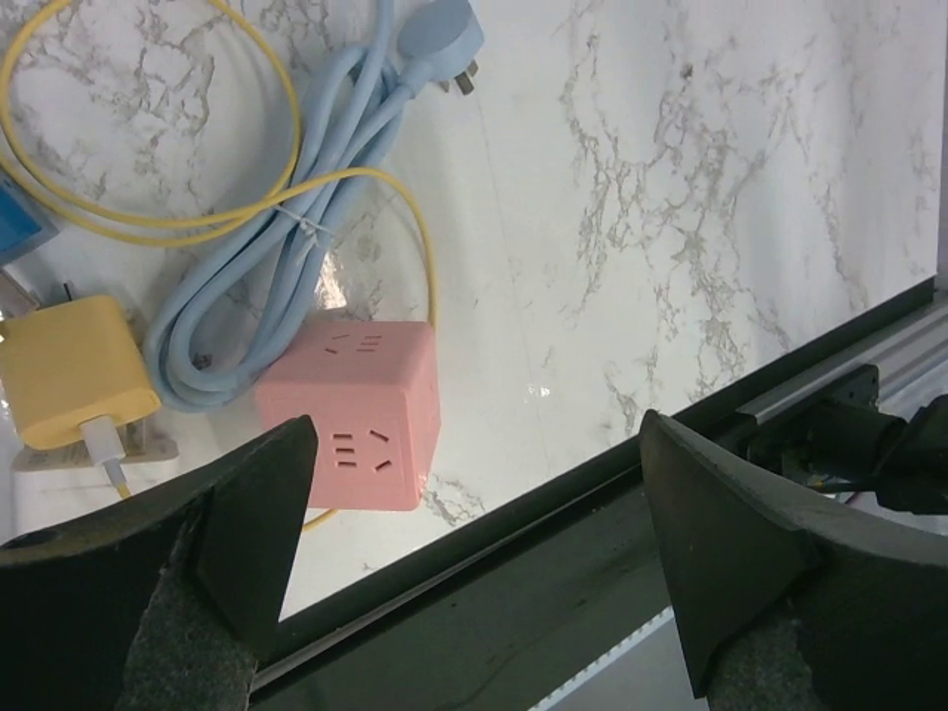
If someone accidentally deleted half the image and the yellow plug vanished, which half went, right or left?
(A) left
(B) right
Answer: (A)
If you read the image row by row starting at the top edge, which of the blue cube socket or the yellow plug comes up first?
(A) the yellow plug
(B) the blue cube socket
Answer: (B)
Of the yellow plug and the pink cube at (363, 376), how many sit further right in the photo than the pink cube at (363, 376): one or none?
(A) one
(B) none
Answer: (B)
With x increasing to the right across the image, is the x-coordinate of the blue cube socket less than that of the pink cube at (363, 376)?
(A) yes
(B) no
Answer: (A)
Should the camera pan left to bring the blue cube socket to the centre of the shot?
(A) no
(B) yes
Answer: (B)
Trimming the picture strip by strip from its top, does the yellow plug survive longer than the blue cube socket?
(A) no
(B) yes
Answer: (B)
